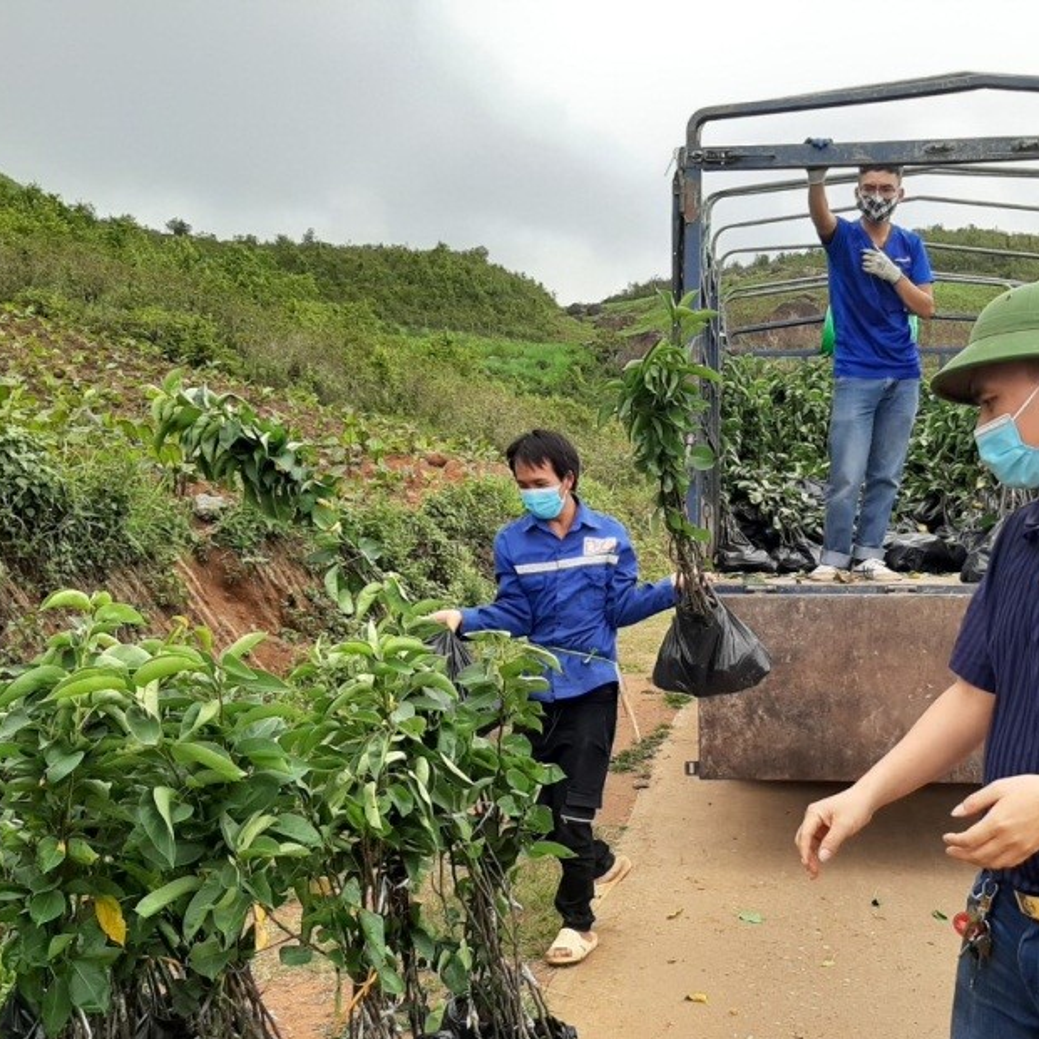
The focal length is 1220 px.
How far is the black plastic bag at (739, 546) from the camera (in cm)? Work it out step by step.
Edge pixels: (723, 518), (777, 573)
Physical size ≈ 34.3 cm
Size in the image = √((777 - 723)² + (573 - 518)²) = 77 px
Depth = focal length · physical size / size in the image = 1220 · 34.3 / 77 = 543.5 cm
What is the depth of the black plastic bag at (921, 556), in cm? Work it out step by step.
Edge pixels: (885, 551), (966, 554)
Physical size ≈ 36.9 cm
Size in the image = √((966 - 885)² + (554 - 551)²) = 81 px
Depth = focal length · physical size / size in the image = 1220 · 36.9 / 81 = 555.8 cm
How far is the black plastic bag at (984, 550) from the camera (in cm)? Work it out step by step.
Edge pixels: (1002, 516), (975, 584)
Physical size ≈ 29.9 cm
Size in the image = √((1002 - 975)² + (584 - 516)²) = 73 px
Depth = focal length · physical size / size in the image = 1220 · 29.9 / 73 = 499.7 cm
